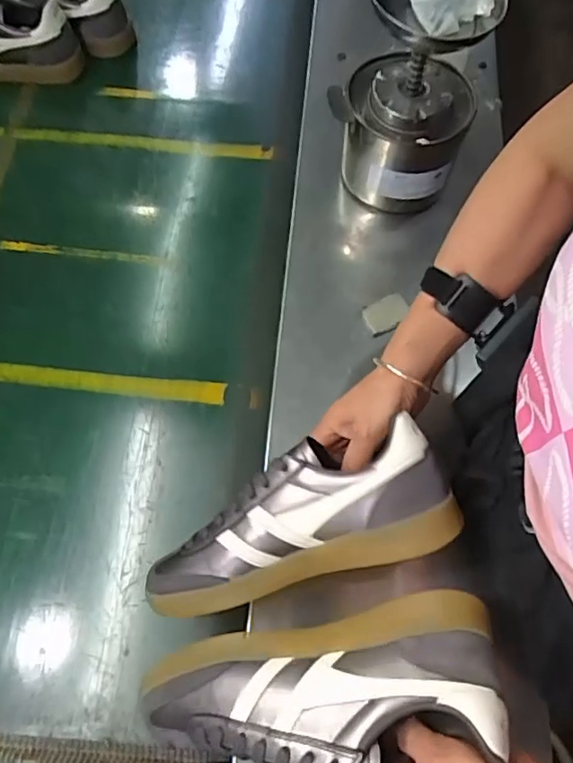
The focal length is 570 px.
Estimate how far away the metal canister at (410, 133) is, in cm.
66.7
